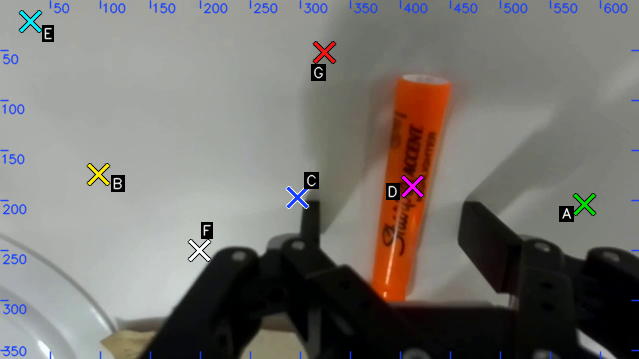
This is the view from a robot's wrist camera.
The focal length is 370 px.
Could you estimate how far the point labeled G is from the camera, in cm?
13.4
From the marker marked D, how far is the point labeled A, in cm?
8.4
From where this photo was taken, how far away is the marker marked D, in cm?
14.3
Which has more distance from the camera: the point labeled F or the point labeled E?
point labeled F
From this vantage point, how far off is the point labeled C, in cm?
16.0
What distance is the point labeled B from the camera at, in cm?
15.4
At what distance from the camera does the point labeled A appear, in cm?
16.3
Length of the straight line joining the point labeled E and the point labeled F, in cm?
10.8
